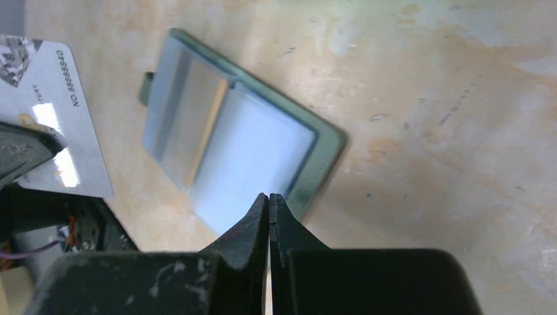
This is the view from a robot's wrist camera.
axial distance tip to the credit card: 2.4 centimeters
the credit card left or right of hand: left
